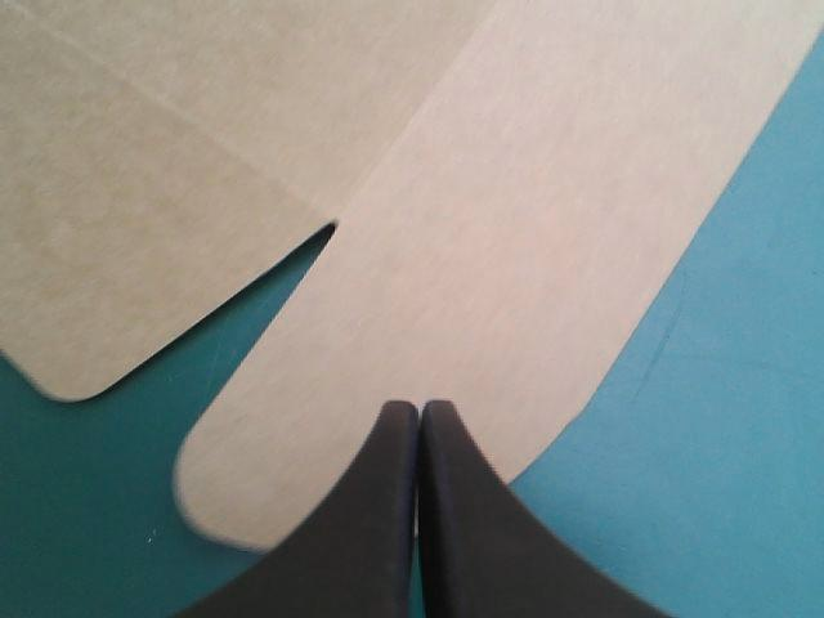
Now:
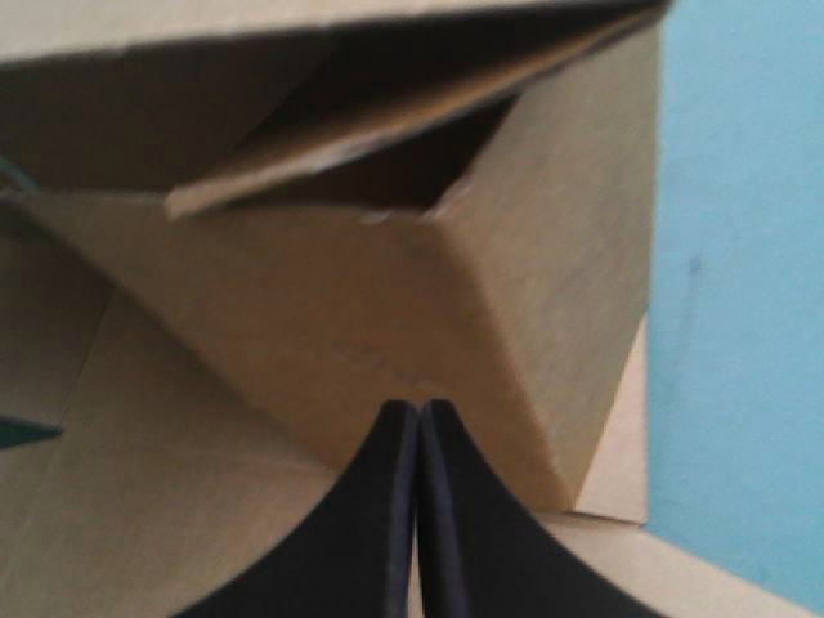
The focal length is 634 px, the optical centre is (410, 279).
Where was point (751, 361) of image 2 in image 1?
out of view
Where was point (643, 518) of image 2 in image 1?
out of view
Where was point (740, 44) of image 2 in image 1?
out of view
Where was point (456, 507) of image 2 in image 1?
on the gripper
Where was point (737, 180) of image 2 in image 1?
out of view
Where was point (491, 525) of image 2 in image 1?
on the gripper
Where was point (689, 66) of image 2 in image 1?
out of view
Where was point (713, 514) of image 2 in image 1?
out of view
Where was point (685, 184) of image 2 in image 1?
out of view
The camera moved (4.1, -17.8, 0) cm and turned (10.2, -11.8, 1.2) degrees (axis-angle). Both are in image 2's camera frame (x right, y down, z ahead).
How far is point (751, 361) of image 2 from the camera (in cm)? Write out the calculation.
Match in image 1: out of view, so can't triangulate
Estimated depth ≈ 25.7 cm
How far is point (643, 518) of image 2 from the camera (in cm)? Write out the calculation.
Match in image 1: out of view, so can't triangulate
Estimated depth ≈ 24.4 cm
